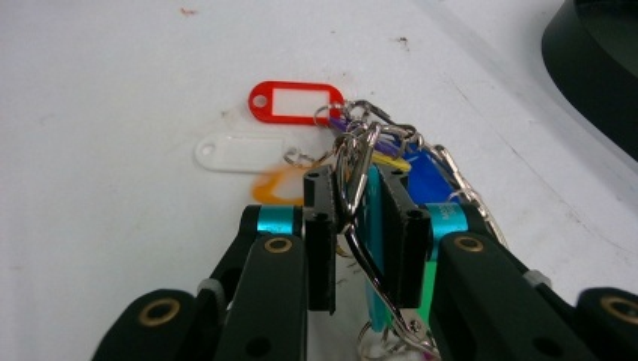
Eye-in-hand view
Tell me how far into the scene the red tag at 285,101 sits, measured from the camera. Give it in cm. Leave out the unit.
16.7
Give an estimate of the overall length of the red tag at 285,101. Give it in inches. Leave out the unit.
1.6
